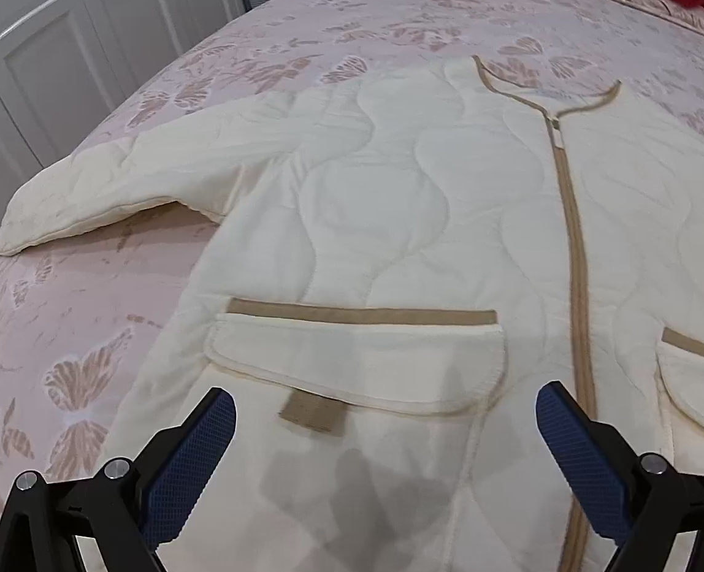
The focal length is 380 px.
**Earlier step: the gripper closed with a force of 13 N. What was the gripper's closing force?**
13 N

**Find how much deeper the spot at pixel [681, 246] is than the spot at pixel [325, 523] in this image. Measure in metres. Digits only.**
0.057

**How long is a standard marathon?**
A standard marathon is about 42.2 kilometres long.

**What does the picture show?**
A cream quilted jacket with tan trim lies on a pink butterfly-patterned bedspread, with two gripper fingers in the foreground.

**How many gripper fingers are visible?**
There are two gripper fingers visible.

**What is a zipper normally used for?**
It is used to open and close a garment or bag.

